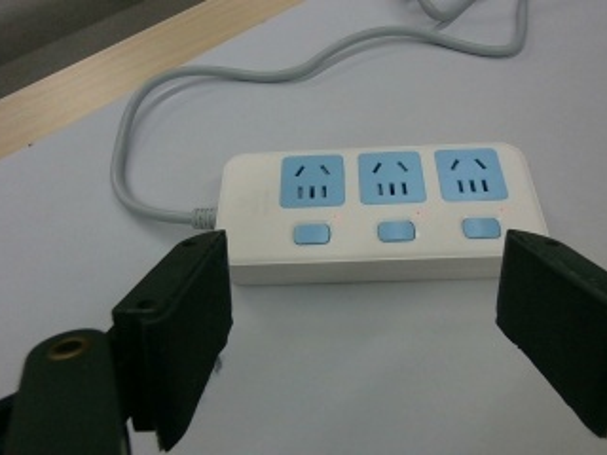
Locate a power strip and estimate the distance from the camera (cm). (376, 215), 20.6 centimetres
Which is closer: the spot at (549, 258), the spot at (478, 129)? The spot at (549, 258).
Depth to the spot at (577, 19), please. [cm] About 31.8 centimetres.
